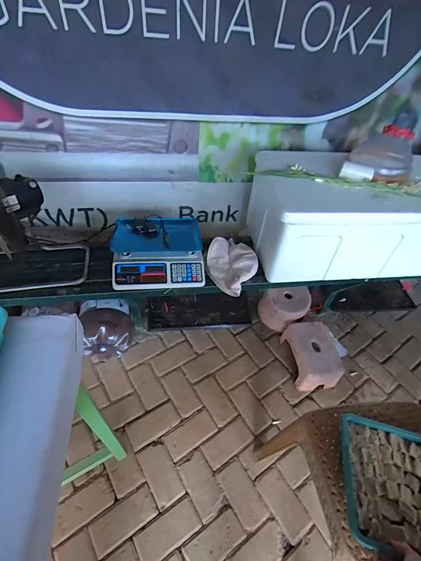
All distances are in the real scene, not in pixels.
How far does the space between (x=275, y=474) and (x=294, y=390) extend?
333mm

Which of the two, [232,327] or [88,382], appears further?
[232,327]

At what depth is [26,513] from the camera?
311 mm

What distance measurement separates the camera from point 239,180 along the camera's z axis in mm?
1303

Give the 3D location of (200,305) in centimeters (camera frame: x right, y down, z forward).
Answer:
(-5.2, 12.8, 147.1)

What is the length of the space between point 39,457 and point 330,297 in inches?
53.70

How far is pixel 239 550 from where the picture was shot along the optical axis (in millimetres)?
900

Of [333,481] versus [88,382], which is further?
[88,382]

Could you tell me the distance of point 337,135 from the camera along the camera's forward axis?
49.31 inches

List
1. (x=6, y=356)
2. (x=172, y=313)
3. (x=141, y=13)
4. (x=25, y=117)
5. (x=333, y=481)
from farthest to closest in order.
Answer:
(x=172, y=313) > (x=25, y=117) > (x=141, y=13) > (x=333, y=481) > (x=6, y=356)

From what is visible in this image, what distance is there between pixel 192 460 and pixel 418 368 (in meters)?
1.132

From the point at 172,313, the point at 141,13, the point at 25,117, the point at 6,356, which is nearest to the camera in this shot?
the point at 6,356

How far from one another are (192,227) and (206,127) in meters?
0.433

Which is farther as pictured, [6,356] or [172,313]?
[172,313]

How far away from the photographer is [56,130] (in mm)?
1123

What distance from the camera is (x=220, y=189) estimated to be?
1.321 metres

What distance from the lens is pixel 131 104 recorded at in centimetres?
109.4

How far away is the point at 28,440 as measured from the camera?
1.147 ft

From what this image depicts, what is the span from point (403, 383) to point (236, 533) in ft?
3.099

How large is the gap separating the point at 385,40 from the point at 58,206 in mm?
1434

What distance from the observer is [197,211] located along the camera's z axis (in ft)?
4.479

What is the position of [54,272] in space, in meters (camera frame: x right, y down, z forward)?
(-0.581, -0.031, 1.064)

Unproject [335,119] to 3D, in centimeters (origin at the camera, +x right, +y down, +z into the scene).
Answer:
(52.9, -68.4, 120.0)
